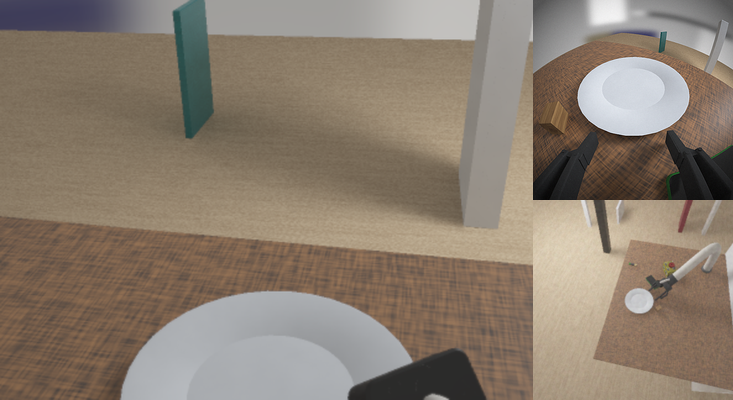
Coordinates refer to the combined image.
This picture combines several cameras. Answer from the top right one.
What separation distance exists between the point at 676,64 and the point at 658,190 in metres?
0.309

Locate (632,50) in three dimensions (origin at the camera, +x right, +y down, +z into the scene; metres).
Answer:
(-0.002, -0.194, 0.346)

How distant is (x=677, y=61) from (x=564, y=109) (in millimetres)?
341

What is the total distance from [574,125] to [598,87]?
0.088m

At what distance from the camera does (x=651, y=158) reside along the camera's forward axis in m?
0.108

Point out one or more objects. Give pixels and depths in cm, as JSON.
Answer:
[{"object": "plate", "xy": [633, 96], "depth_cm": 17.4}, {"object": "block", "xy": [554, 118], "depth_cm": 10.7}]

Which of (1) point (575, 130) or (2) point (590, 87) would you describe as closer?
(1) point (575, 130)

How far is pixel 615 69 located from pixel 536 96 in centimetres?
25.3

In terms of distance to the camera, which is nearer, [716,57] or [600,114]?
[600,114]

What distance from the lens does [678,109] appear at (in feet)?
0.462

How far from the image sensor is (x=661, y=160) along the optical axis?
10.5 centimetres

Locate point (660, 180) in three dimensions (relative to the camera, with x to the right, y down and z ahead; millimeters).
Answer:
(34, 98, 87)

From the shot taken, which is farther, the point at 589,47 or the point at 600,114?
the point at 589,47

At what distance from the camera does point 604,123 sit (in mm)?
127

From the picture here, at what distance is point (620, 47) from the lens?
0.379m

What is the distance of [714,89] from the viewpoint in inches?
7.76

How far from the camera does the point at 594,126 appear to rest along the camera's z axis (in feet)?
0.453

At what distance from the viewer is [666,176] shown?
9.0 centimetres
